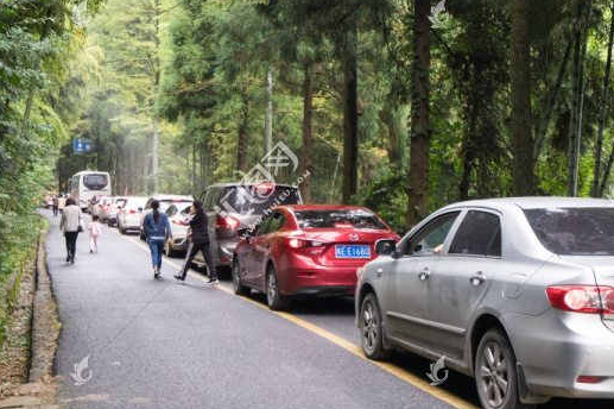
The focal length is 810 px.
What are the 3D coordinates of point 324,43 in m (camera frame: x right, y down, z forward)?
(0.44, -4.06, 20.33)

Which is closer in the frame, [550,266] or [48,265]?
[550,266]

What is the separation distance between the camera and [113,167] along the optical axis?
75217mm

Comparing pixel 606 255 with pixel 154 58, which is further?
pixel 154 58

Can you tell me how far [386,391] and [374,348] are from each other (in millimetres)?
1323

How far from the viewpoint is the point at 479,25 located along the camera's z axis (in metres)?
18.8

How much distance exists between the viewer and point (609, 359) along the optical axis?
500 centimetres

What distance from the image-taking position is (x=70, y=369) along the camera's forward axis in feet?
25.5

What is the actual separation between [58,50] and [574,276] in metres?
5.34

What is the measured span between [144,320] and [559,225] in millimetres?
6496

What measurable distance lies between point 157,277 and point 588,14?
32.1 feet

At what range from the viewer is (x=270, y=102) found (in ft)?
94.6

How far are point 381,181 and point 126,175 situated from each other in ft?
177

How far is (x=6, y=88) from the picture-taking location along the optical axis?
22.4 feet

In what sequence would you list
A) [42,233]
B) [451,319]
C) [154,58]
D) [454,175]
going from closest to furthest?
[451,319]
[454,175]
[42,233]
[154,58]

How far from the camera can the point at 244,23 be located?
21.2 metres

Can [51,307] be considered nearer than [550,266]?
No

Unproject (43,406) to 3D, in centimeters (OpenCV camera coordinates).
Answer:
(-206, 157, 623)

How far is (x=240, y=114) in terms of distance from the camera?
3290 centimetres

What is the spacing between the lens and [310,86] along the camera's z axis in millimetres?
26156

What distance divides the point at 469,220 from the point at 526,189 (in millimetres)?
7185

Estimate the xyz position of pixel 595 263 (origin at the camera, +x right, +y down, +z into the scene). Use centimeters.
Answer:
(184, 37, 528)

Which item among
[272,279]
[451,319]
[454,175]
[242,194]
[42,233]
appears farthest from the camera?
[42,233]
